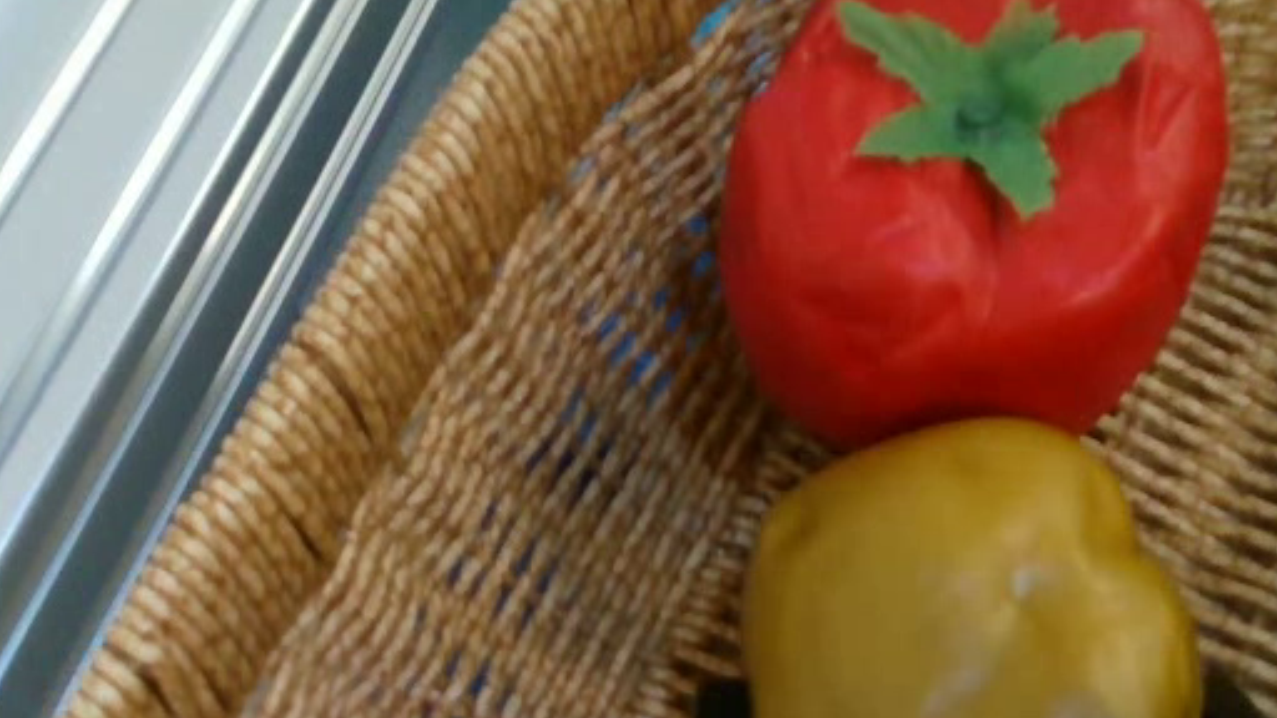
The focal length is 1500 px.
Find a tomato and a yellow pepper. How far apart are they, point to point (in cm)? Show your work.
Tomato: pixel (906, 292), depth ≈ 19.2 cm
Yellow pepper: pixel (976, 689), depth ≈ 15.2 cm
Offset in the image plane ≈ 4.5 cm
Depth offset = 19.2 − 15.2 = 4.0 cm
Straight-line distance = √(offset in the image plane² + depth offset²) = √(4.5² + 4.0²) = 6.0 cm
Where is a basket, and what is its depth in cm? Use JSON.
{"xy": [435, 604], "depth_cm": 22.2}
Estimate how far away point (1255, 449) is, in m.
0.24
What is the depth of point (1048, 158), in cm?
19.3
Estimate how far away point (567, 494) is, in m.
0.24
